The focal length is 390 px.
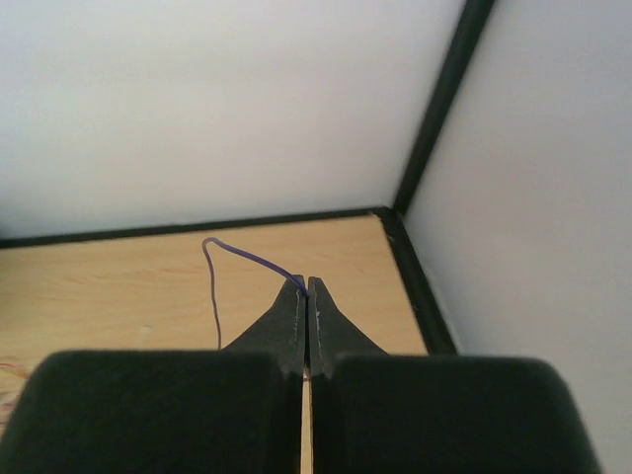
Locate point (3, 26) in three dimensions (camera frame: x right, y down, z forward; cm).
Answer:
(-34.4, -23.1, 41.8)

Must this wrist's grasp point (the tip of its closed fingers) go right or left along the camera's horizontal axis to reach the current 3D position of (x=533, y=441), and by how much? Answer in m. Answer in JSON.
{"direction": "right", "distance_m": 0.022}

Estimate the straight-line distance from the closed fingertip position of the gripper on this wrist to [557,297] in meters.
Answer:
0.394

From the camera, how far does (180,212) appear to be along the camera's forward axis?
702 millimetres

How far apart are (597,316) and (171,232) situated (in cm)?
64.1

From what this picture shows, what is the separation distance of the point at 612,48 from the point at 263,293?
1.711 ft

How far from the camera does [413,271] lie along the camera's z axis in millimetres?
703

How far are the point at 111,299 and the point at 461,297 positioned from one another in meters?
0.556

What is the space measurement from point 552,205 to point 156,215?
617mm

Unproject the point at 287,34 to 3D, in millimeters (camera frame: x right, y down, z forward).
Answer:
(-40, -257, 483)

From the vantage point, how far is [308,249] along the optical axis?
2.252 feet

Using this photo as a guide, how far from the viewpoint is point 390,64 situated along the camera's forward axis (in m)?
0.544

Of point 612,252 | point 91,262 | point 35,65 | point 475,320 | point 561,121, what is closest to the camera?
point 612,252

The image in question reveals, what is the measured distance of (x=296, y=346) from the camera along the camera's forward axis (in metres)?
0.080

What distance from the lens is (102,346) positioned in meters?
0.554

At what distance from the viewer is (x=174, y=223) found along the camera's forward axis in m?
0.722

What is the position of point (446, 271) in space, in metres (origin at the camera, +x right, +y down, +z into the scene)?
(0.218, 0.056, 0.660)

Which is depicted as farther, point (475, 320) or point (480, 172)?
point (475, 320)

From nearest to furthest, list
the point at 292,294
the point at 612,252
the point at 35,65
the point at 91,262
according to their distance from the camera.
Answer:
1. the point at 292,294
2. the point at 612,252
3. the point at 35,65
4. the point at 91,262

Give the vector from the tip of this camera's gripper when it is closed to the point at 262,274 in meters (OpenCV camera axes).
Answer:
(-0.090, 0.042, 0.499)

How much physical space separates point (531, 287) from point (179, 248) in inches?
21.28

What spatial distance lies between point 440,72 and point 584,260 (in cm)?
33.1

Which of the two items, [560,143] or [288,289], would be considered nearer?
[288,289]

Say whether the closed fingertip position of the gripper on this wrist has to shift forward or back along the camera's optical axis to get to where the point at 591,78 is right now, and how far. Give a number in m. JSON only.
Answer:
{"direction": "forward", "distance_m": 0.214}

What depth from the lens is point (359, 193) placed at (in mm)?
754

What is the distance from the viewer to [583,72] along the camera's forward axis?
370 millimetres

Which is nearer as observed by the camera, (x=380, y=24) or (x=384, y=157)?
(x=380, y=24)
